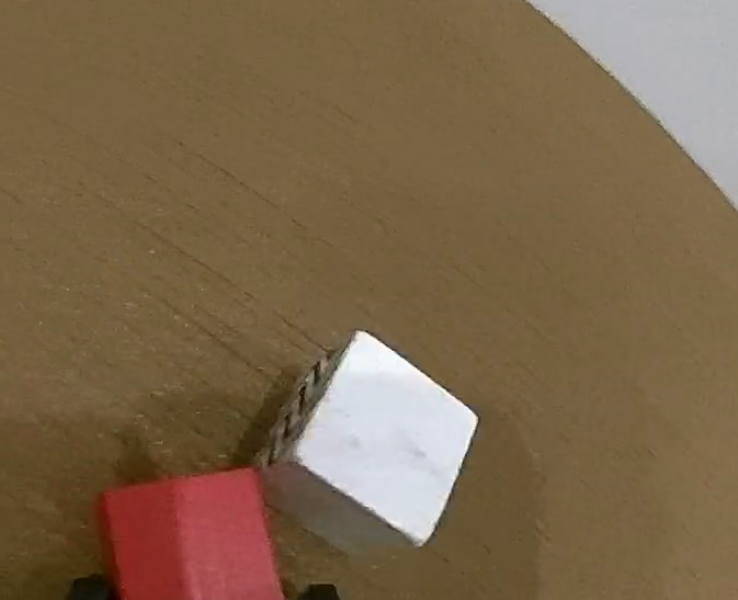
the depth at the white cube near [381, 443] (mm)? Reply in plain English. The camera is separated from the white cube near [381, 443] by 120 mm.
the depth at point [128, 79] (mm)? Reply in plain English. The camera is separated from point [128, 79] by 162 mm.
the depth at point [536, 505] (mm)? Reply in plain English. The camera is separated from point [536, 505] by 163 mm.
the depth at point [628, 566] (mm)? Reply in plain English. The camera is separated from point [628, 566] by 171 mm.
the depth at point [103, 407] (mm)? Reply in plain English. The camera is separated from point [103, 407] by 123 mm.
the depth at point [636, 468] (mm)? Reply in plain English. The camera is separated from point [636, 468] by 186 mm.
